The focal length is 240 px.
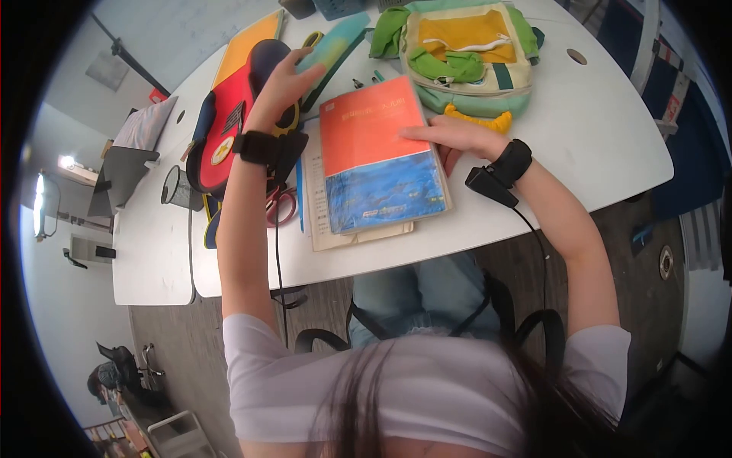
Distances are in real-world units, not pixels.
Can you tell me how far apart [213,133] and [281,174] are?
0.917 ft

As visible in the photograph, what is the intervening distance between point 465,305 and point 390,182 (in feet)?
1.06

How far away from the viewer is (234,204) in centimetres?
22.4

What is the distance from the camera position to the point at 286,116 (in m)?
0.34

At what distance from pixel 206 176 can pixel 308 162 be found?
199 mm

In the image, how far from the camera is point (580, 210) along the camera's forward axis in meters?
0.22

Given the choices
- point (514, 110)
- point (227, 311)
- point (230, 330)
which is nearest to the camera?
point (230, 330)

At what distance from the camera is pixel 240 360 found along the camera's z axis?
176mm

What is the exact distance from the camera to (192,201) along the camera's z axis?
1.448ft

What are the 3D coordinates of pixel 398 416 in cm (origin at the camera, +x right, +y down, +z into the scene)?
(1.3, 14.5, 13.6)

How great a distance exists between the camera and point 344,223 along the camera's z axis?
0.29 metres

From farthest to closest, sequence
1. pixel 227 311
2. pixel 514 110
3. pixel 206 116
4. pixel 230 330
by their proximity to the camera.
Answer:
pixel 206 116 > pixel 514 110 > pixel 227 311 > pixel 230 330

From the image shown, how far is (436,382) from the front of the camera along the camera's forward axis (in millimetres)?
176

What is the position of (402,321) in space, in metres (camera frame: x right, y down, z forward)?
(0.043, 0.194, 0.452)

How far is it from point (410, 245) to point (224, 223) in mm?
236

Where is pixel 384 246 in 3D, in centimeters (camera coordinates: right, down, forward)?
(0.4, 2.7, 31.4)

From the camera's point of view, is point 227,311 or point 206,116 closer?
point 227,311

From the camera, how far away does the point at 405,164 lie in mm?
286

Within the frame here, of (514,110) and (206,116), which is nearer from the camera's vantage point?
(514,110)

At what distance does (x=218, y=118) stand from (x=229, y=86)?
0.336 ft

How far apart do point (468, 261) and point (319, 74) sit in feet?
1.54

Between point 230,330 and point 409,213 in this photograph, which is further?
point 409,213

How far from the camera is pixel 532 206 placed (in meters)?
0.26
